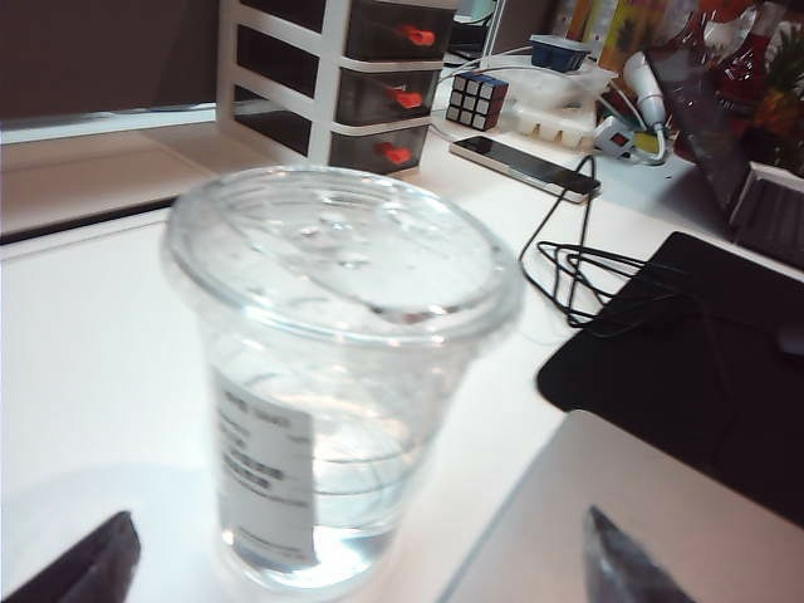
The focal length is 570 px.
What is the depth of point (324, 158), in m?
0.479
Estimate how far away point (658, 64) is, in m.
0.586
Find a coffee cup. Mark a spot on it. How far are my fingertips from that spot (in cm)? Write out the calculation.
Where the fingertips would meet: pixel (357, 531), depth ≈ 9.5 cm
Coffee cup: pixel (329, 378), depth ≈ 12.6 cm
Forward = object depth − fingertip depth = 12.6 − 9.5 = 3.1 cm
Right of the fingertips ≈ -0.9 cm
Down from the fingertips ≈ -2.1 cm
Straight-line distance = √(forward² + right² + down²) = √(3.1² + (-0.9)² + (-2.1)²) = 3.9 cm
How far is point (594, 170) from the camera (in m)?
0.715
